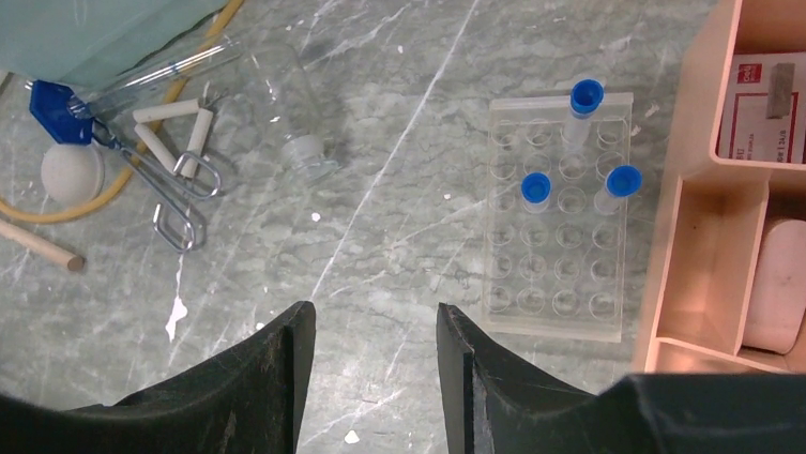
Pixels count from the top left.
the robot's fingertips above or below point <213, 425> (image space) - above
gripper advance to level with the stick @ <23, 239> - 0.201 m
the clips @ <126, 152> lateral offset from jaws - 0.224 m to the left
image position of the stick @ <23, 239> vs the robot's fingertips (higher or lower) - higher
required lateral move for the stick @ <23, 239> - left
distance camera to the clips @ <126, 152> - 0.395 m
